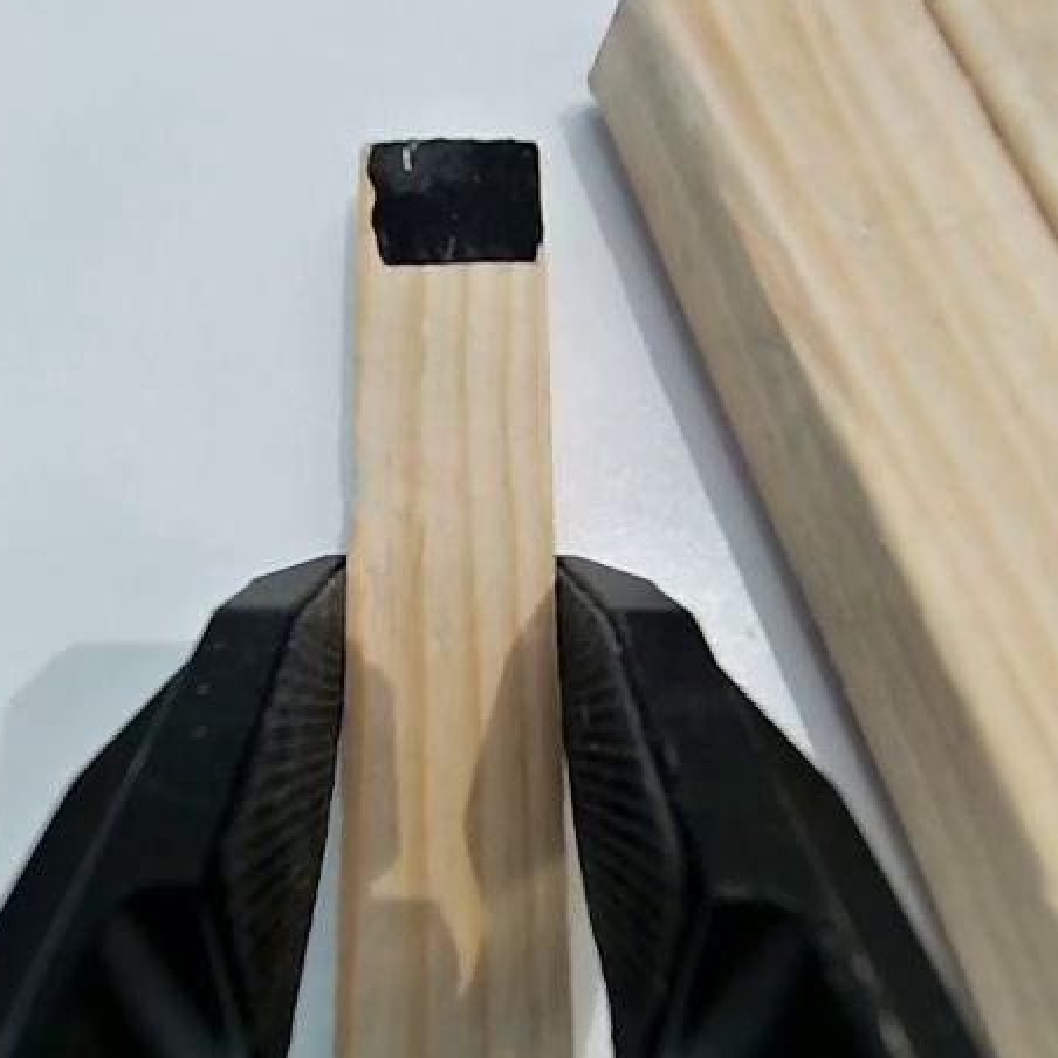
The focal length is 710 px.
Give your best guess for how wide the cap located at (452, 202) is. about 2.4 cm
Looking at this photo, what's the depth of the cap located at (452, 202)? about 10.5 cm
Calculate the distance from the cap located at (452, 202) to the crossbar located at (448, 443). about 3.7 cm
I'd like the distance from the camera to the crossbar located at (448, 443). about 9.8 cm
